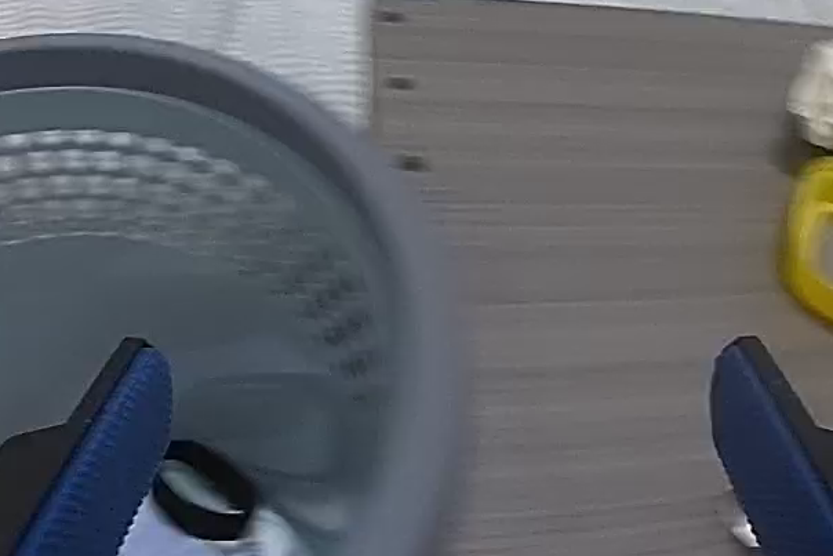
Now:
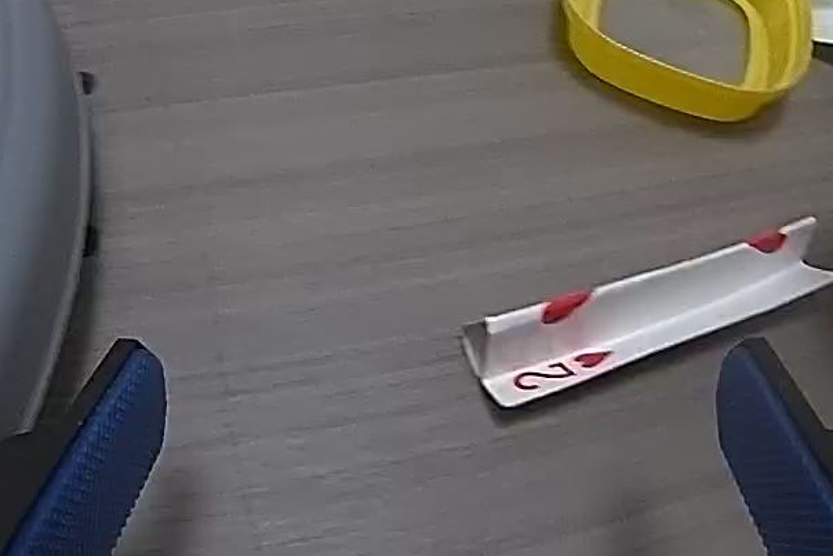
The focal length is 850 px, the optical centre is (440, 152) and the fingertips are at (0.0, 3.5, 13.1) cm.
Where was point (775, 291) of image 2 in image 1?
out of view
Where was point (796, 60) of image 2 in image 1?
out of view
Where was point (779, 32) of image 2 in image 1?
out of view
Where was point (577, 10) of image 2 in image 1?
[799, 252]
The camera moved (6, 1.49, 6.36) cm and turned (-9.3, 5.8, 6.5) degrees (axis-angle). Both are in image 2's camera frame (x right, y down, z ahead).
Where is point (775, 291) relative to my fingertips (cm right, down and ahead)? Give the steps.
Same point in image 1: out of view, so can't triangulate
Estimated depth ≈ 17.7 cm
Right of the camera ≈ 7.5 cm
Down from the camera ≈ 3.1 cm
From the fingertips = (right, down, depth) − fingertips = (7.5, 3.1, 17.7) − (0.0, 3.5, 13.1) = (7.5, -0.4, 4.6) cm
Between the fingers? no
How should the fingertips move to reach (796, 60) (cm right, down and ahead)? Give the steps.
Same point in image 1: out of view, so can't triangulate
Estimated depth ≈ 22.0 cm
Right of the camera ≈ 9.9 cm
Down from the camera ≈ -2.6 cm
From the fingertips = (right, down, depth) − fingertips = (9.9, -2.6, 22.0) − (0.0, 3.5, 13.1) = (9.9, -6.1, 8.9) cm
Between the fingers? no
